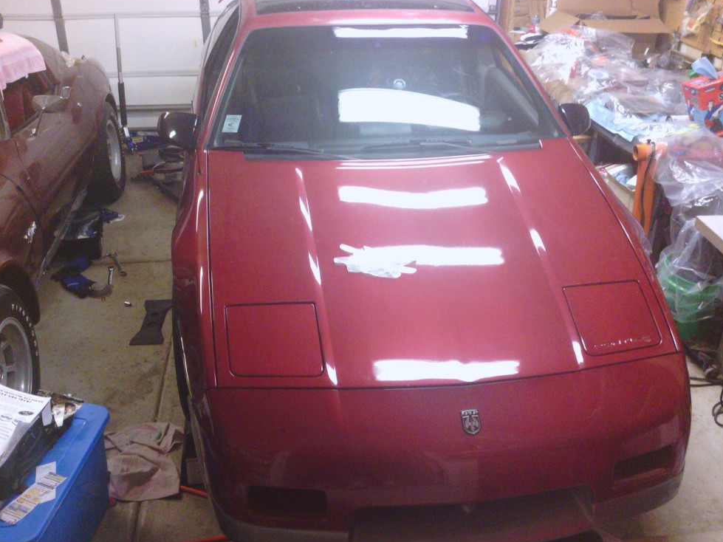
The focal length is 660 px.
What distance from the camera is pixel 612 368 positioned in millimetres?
1922

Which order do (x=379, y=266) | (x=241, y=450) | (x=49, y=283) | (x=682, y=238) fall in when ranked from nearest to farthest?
(x=241, y=450) → (x=379, y=266) → (x=682, y=238) → (x=49, y=283)

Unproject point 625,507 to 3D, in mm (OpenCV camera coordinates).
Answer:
(754, 677, 1891)

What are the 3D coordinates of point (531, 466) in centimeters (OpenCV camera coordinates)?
(45, 52, 177)

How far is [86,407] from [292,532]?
1.01 metres

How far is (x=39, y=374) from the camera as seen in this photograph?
291cm

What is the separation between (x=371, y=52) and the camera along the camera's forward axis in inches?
116

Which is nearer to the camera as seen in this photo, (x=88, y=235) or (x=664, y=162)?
(x=664, y=162)

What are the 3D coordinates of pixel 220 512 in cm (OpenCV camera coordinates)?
(-40, 68, 187)

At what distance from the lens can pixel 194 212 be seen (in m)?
2.40

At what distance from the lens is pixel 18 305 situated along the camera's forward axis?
9.07ft

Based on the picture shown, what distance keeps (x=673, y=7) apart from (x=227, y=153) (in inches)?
160

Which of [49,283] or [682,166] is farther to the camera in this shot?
[49,283]

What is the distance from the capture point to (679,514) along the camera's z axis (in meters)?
2.46

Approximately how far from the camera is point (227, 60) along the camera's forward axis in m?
2.92

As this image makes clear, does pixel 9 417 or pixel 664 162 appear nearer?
pixel 9 417

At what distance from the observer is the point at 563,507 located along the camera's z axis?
1.86 metres

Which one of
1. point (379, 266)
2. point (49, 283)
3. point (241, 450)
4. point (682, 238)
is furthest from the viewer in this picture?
point (49, 283)

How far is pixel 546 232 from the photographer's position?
2304 mm

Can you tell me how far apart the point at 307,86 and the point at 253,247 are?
977 millimetres

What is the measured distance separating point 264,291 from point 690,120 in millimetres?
2911

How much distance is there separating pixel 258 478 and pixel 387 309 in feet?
2.00

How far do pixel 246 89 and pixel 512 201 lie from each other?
127cm
